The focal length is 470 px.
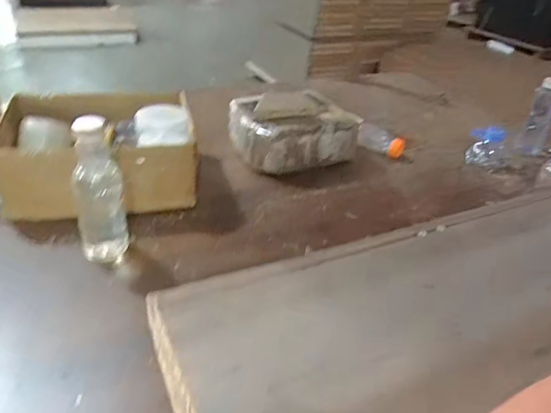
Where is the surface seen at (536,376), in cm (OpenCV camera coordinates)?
(23.6, 15.4, 42.6)

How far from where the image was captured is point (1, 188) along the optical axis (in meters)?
0.705

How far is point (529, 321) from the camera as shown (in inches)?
18.80

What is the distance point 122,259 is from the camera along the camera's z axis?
70.1cm

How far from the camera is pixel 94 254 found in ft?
2.242

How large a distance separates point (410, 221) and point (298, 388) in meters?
0.502

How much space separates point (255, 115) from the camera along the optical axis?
0.884 meters

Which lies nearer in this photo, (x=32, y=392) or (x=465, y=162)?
(x=32, y=392)

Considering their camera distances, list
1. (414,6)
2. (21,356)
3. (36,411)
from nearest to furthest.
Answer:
(36,411), (21,356), (414,6)

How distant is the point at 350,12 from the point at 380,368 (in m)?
2.302

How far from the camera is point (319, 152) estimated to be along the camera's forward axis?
0.938m

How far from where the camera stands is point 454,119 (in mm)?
1232

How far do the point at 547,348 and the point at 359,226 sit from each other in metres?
0.398

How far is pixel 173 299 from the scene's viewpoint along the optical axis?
1.535ft

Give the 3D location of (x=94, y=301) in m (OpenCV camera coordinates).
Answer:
(-0.236, 0.123, 0.615)

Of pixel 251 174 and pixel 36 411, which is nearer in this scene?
pixel 36 411

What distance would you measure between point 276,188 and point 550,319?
0.516 m

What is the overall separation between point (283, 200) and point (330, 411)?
1.644ft

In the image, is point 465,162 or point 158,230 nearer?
point 158,230

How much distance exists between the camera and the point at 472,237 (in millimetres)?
590

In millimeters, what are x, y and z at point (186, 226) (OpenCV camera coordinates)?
(-150, 34, 791)

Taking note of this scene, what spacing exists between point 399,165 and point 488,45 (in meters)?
2.022

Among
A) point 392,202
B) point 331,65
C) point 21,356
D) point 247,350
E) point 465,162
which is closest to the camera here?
point 247,350
